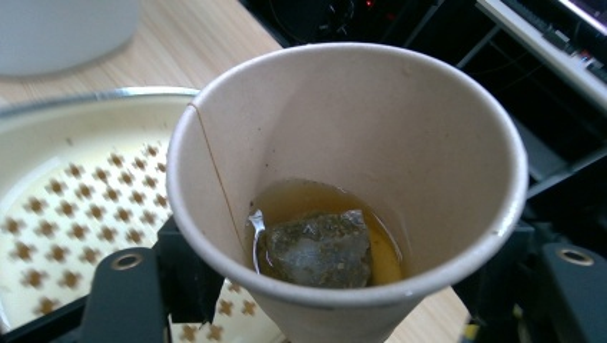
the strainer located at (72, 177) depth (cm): 14
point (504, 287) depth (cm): 7
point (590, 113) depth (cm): 148
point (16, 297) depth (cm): 11
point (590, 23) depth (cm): 134
